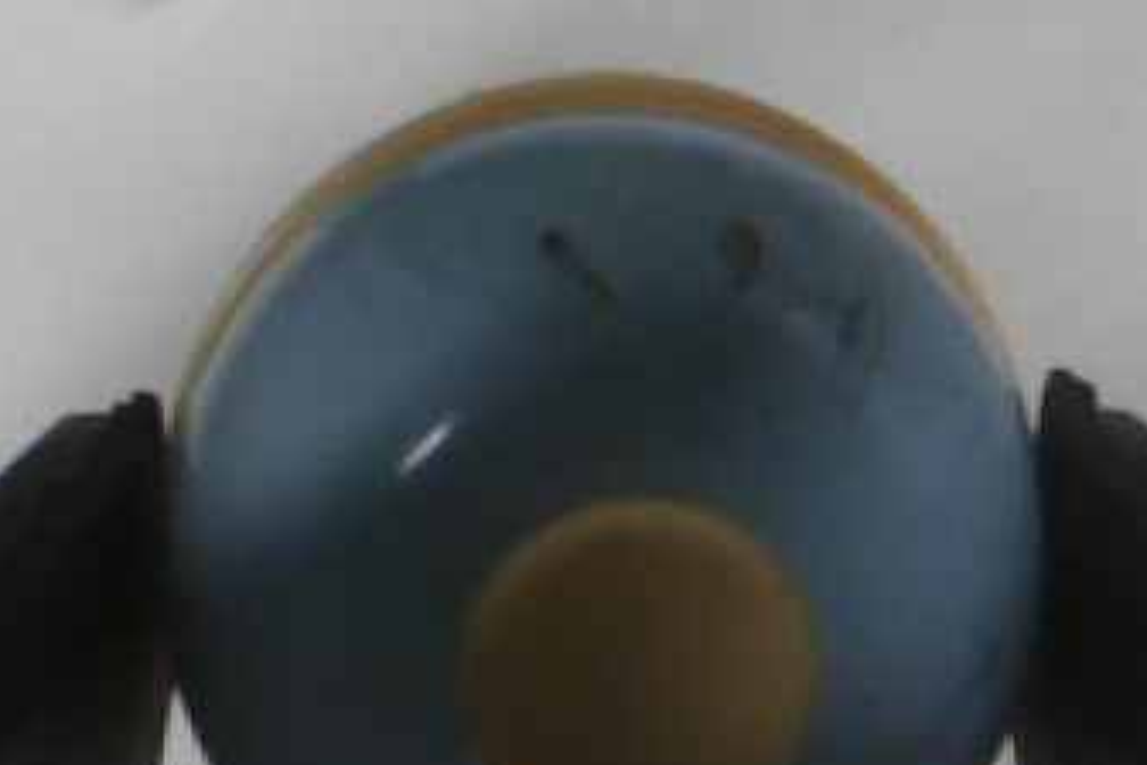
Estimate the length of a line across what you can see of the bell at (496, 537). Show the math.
Real span ~ 5.3 cm
Endpoints: (168, 537), (1039, 537)
Span in pixels = 1039 - 168 = 871 px
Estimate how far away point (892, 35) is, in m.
0.25
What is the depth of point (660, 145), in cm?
10.2
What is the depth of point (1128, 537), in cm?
9.7
